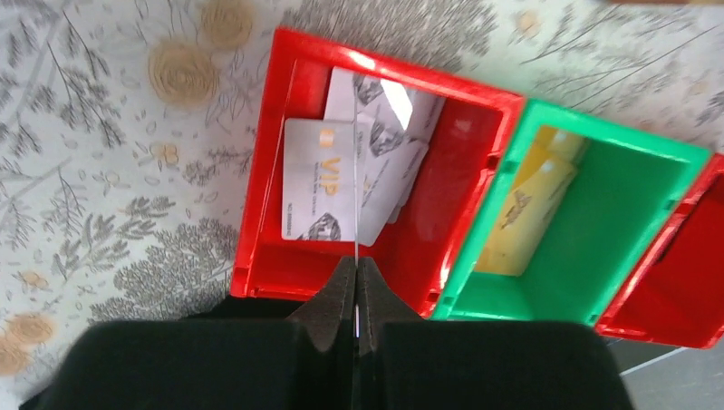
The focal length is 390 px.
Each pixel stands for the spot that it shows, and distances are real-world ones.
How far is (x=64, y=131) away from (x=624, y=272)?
36.2 centimetres

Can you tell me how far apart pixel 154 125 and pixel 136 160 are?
28 millimetres

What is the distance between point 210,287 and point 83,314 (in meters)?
0.100

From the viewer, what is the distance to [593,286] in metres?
0.261

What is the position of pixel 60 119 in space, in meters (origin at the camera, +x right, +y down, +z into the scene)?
(-0.182, -0.052, 0.235)

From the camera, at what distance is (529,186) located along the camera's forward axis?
29.1cm

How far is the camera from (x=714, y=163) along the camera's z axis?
0.711 ft

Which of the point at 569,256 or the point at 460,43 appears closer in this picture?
the point at 460,43

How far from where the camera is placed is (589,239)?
271mm

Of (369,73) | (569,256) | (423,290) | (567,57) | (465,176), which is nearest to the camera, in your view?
(369,73)

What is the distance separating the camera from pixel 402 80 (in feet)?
0.569

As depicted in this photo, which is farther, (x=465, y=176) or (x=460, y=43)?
(x=460, y=43)

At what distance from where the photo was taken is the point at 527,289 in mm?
320

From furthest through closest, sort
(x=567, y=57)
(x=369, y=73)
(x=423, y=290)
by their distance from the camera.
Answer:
(x=567, y=57)
(x=423, y=290)
(x=369, y=73)

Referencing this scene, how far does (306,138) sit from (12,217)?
20.5cm

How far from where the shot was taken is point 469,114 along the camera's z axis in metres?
0.218

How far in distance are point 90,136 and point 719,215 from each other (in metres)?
0.457

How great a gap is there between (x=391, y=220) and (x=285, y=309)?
11.0 centimetres

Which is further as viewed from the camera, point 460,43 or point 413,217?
point 413,217

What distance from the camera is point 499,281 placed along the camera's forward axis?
1.073 feet

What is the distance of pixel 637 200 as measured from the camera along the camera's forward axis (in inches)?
9.46

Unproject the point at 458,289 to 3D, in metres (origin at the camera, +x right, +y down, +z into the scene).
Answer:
(0.059, 0.051, 0.235)

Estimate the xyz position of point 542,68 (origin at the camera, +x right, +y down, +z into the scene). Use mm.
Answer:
(121, -91, 259)
